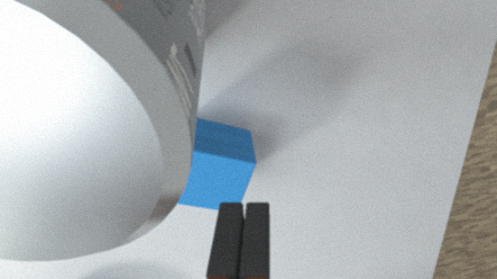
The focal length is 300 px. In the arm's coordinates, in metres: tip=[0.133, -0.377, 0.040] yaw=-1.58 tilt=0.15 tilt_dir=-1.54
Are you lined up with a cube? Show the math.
Cube: at (218, 166)
Spot straight below the gripper: (234, 115)
Error right in the image ≈ -0.011 m
Error up in the image ≈ -0.010 m
Image right, in the arm's axes = (cos(yaw), sin(yaw)) = (cos(-1.58), sin(-1.58)) = (-0.009, -1.000)
Image up, in the arm's axes = (-sin(yaw), cos(yaw)) = (1.000, -0.009)
Move = error right × image right + error up × image up = -0.011 × (-0.009, -1.000) + (-0.010) × (1.000, -0.009) = (-0.010, 0.011) m
Goal = tip + move = (0.133, -0.377) + (-0.010, 0.011) = (0.123, -0.366) m
Length of the move = √((-0.010)² + 0.011²) = 0.015 m
Lined up (within 0.02 m)? 0.015 < 0.02, so yes
